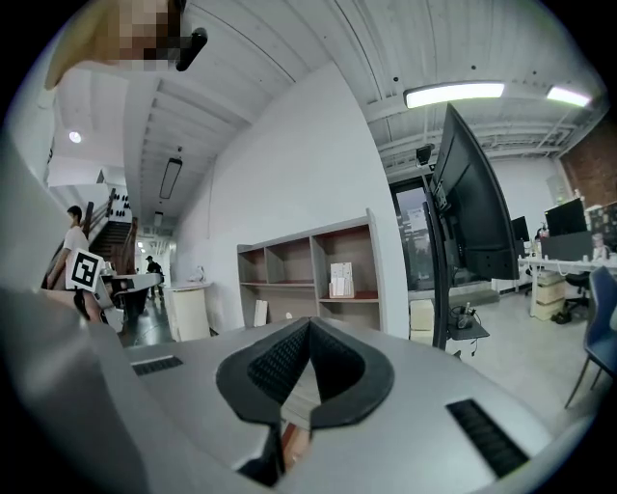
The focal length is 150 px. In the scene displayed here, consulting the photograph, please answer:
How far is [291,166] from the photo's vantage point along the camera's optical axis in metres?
0.892

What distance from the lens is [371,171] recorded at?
2.016 ft

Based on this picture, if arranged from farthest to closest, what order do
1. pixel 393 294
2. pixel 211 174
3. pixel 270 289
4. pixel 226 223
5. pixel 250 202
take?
pixel 211 174 > pixel 226 223 > pixel 250 202 > pixel 270 289 > pixel 393 294

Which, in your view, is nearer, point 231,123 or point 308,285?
point 308,285

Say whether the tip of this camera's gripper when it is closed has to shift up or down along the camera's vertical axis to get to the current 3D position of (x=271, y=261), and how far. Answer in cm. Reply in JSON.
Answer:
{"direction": "down", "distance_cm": 4.2}

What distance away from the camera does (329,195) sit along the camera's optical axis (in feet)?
2.403

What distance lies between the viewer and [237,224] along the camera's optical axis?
1.228 m

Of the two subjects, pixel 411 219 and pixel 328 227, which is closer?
pixel 328 227

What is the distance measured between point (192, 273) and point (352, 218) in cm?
270.7

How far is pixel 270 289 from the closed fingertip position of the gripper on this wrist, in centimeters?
90.6

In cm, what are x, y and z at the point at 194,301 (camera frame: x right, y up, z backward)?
(-101.6, -49.2, -102.7)

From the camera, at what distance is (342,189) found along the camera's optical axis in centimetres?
69.3

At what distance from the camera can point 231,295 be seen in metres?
1.254

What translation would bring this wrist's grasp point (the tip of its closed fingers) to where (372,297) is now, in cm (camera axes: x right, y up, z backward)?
(23.4, -13.8, -38.5)

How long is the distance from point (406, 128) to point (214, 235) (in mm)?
2979

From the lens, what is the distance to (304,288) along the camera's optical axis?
30.96 inches

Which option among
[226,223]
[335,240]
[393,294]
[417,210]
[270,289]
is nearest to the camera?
[393,294]

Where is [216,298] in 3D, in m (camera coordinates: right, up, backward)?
(-1.101, -0.625, -1.477)

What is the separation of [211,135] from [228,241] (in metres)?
1.551

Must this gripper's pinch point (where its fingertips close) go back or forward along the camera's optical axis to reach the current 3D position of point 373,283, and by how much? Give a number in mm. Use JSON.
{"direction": "forward", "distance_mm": 487}

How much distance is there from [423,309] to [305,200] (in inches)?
62.73

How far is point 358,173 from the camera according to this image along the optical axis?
65.0cm

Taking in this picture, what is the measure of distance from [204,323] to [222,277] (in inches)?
19.50

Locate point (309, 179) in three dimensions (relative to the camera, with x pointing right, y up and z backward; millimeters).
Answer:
(-3, 381, -804)

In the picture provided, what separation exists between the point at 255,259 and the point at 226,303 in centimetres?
75.2

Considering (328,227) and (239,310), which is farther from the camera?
(239,310)

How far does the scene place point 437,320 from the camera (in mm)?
780
